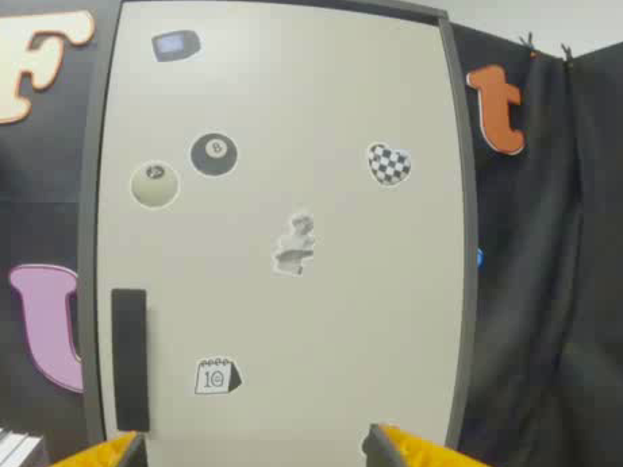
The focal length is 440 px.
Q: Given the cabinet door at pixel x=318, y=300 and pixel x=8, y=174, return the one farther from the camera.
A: pixel x=8, y=174
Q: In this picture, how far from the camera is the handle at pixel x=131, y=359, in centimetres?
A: 32.7 centimetres
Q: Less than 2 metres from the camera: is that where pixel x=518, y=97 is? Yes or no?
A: yes
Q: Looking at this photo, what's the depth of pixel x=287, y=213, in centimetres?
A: 37.2 centimetres
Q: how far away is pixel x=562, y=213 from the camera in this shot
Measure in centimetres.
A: 110.2 centimetres
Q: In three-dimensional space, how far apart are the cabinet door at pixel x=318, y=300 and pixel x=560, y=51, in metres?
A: 1.384 metres
